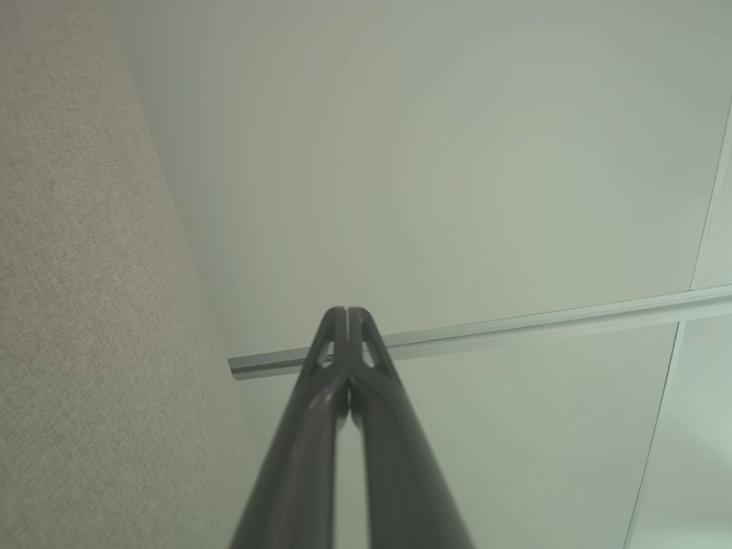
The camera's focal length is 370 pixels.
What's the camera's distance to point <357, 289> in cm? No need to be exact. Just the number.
74

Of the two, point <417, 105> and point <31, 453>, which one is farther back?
point <417, 105>

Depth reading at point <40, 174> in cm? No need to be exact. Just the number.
20

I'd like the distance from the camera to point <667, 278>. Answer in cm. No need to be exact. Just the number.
78

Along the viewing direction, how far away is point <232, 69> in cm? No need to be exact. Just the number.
59

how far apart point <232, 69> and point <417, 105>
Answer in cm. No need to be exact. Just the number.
30

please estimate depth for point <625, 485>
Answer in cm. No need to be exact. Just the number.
103

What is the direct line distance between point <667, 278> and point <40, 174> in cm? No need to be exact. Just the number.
99

